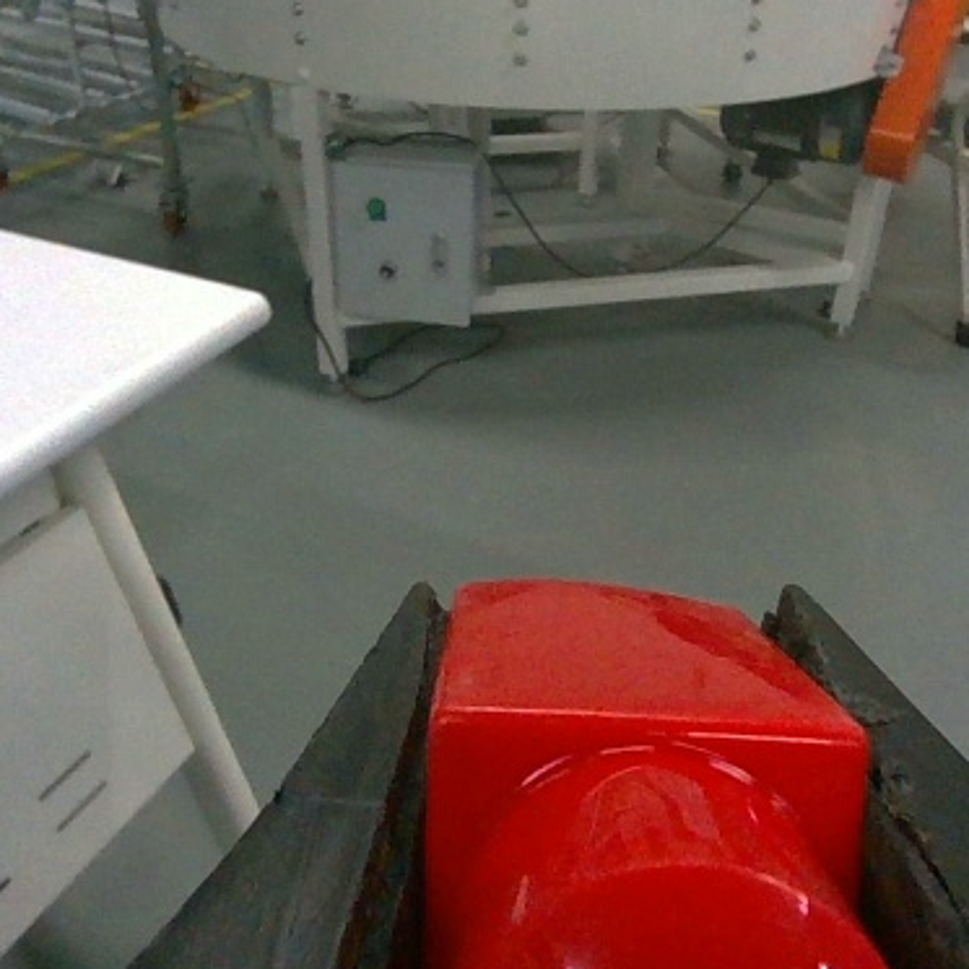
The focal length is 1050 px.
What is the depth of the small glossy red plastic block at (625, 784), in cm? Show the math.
Physical span ≈ 3.1 cm
Endpoints: (429, 784), (863, 784)
Apparent span = 863 - 429 = 434 px
Depth = focal length × physical span / apparent span = 1050 × 3.1 / 434 = 7.5 cm
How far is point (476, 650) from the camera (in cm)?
8.5
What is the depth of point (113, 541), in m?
0.827
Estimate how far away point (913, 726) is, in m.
0.078
